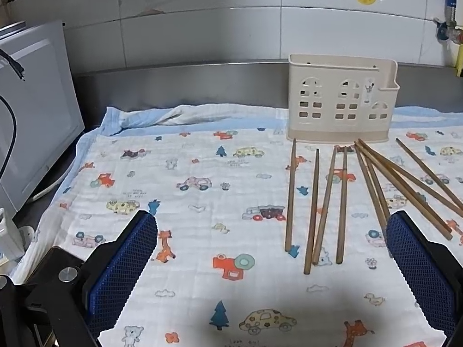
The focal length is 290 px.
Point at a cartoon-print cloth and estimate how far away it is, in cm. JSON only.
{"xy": [221, 306], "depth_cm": 23.5}
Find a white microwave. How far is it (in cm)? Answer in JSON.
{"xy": [43, 102], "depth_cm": 37.4}
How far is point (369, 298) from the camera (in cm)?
24.0
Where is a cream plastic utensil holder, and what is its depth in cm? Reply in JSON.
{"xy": [341, 98], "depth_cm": 45.9}
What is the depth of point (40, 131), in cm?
37.0
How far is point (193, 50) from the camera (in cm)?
54.7
